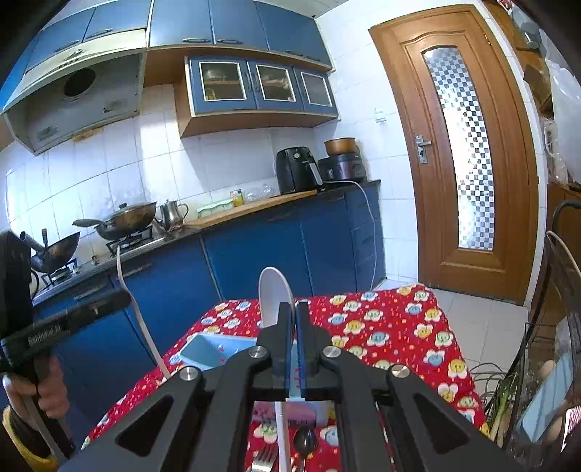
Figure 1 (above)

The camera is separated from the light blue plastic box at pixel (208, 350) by 294 millimeters.
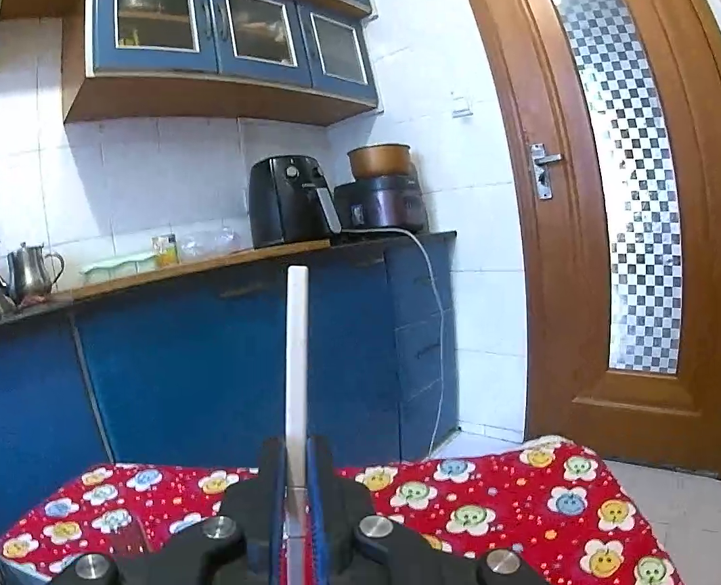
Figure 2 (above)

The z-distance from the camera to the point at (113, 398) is 610 millimeters.
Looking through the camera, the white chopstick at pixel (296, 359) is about 128 millimeters away.
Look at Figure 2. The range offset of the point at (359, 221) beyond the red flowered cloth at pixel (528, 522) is 1134 millimeters.
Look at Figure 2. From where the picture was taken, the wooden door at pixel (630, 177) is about 1040 millimeters away.
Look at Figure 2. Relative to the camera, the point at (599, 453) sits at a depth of 1195 millimeters.
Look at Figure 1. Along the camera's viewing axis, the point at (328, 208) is 1177 millimeters out.
